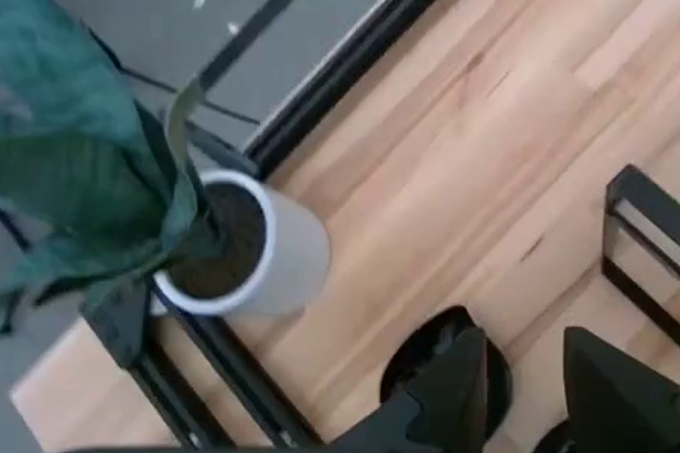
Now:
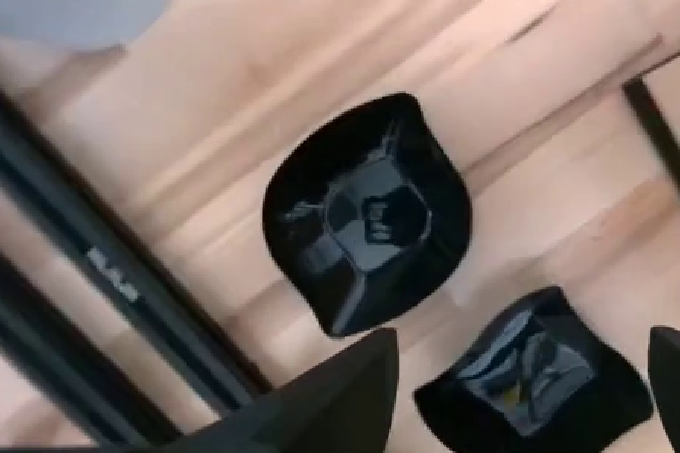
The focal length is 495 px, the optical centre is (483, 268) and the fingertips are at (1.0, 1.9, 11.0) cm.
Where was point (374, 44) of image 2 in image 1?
[439, 279]
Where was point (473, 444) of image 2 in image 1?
out of view
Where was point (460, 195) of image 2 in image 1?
[501, 366]
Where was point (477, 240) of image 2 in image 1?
[521, 396]
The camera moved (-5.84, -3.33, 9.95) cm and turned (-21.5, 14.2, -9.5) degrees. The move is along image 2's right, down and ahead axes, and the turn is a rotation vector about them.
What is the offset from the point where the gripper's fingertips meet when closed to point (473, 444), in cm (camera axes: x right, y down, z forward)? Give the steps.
In image 1: out of view, so can't triangulate
Estimated depth ≈ 23.6 cm
Right of the camera = (x - centre x) * depth / focal length = (473 - 483) * 23.6 / 495 = -0.5 cm
Down from the camera = (y - centre y) * depth / focal length = (444 - 268) * 23.6 / 495 = 8.4 cm
Offset = (right, down, depth) - fingertips = (-0.5, 8.4, 23.6) - (1.0, 1.9, 11.0) = (-1.5, 6.5, 12.6) cm
Would closing now pinch that exact spot? no
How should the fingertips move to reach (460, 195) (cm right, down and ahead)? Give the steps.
In image 1: (501, 366)
Lens distortion: small
With the camera's turn undone = (501, 366) rotated by (21.5, -14.2, 9.5) degrees = (375, 169)
Parallax in x = 375 - 460 = -85 px
Pixels from centre = 375 - 483 = -108 px
Depth = (focal length * move right - pixels from centre * move ahead) / parallax = (495 * (-5.84) - (-108) * 9.95) / (-85) = (-2890.8 - (-1074.6)) / (-85) = -1816.2 / (-85) = 21.4 cm
Right of the camera = (x - centre x) * depth / focal length = (460 - 483) * 21.4 / 495 = -1.0 cm
Down from the camera = (y - centre y) * depth / focal length = (195 - 268) * 21.4 / 495 = -3.2 cm
Offset = (right, down, depth) - fingertips = (-1.0, -3.2, 21.4) - (1.0, 1.9, 11.0) = (-2.0, -5.1, 10.4) cm
Would closing now pinch that exact spot? no
